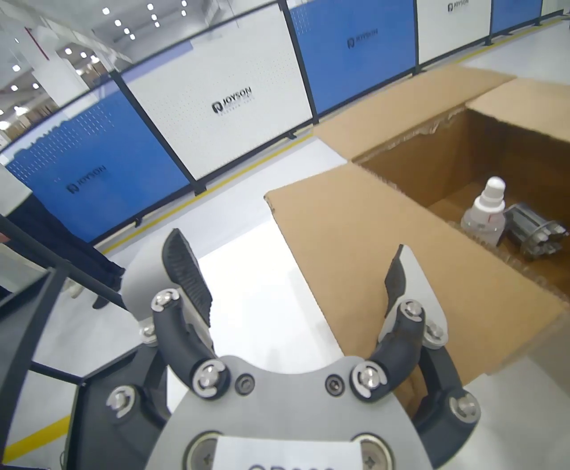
closer one (the point at x=76, y=112, the point at x=343, y=81) - The point at x=76, y=112.
camera range to the point at x=320, y=55 - 2.0 metres.
the point at x=407, y=336 / the point at x=343, y=81 distance - 2.8 metres.
the point at x=205, y=202 camera depth - 2.1 metres.
